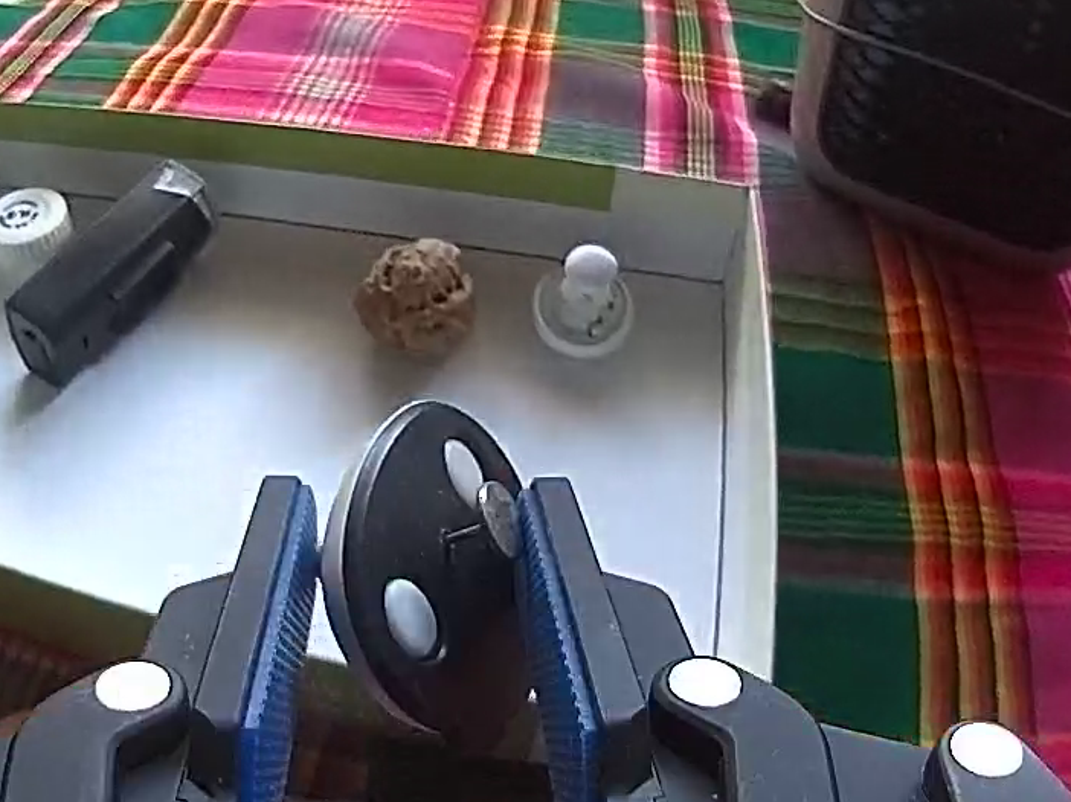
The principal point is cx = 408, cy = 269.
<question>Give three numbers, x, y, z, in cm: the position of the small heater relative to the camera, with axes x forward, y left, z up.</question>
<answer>(21.0, -16.2, 7.3)</answer>
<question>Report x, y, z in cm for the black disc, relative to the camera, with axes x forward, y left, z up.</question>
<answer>(10.6, 0.1, -2.9)</answer>
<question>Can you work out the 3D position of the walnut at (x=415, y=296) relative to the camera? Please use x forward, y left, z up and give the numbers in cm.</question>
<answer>(22.2, -0.2, -0.7)</answer>
